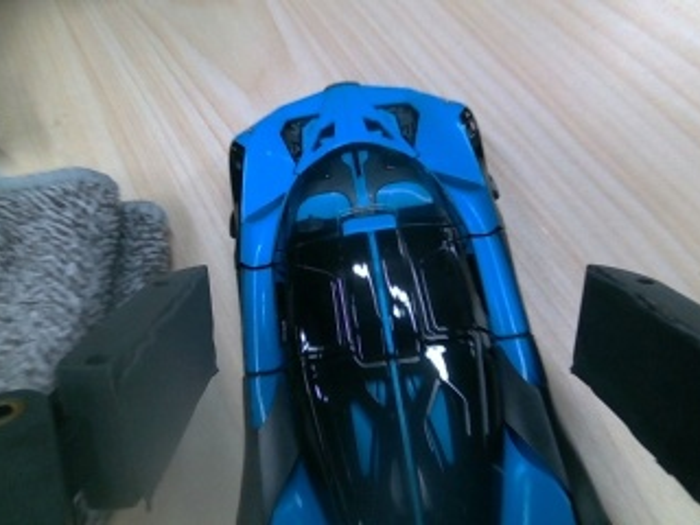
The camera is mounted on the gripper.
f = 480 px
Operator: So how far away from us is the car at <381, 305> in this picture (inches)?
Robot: Close to 3.8 inches.
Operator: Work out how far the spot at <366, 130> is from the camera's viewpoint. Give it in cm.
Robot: About 12.5 centimetres from the camera.
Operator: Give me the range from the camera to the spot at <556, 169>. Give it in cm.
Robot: About 14.4 centimetres.
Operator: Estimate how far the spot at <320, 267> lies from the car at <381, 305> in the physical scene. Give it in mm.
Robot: Best guess: 16 millimetres.
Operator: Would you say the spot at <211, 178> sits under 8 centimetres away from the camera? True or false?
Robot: False.
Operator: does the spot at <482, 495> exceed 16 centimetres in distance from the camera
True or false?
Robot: False.
